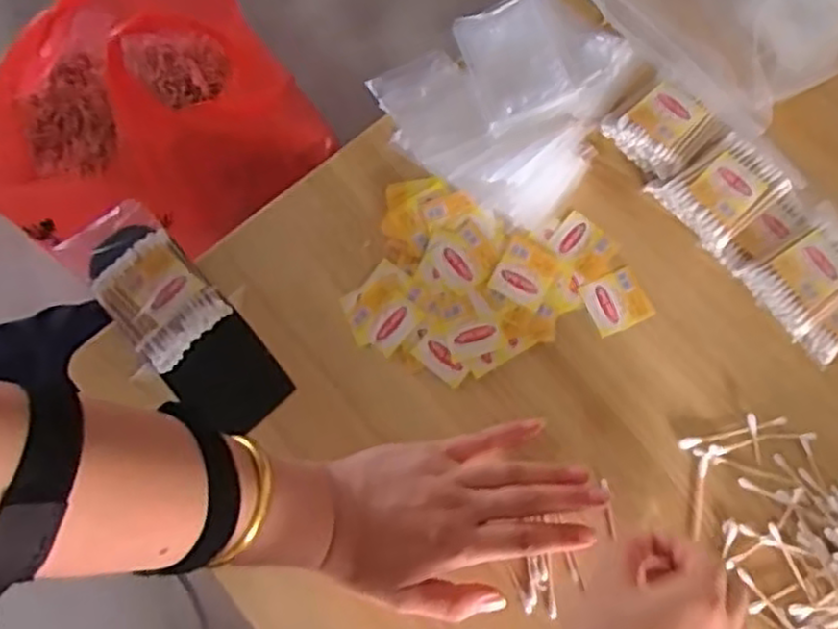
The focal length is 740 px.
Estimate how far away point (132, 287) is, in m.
0.49
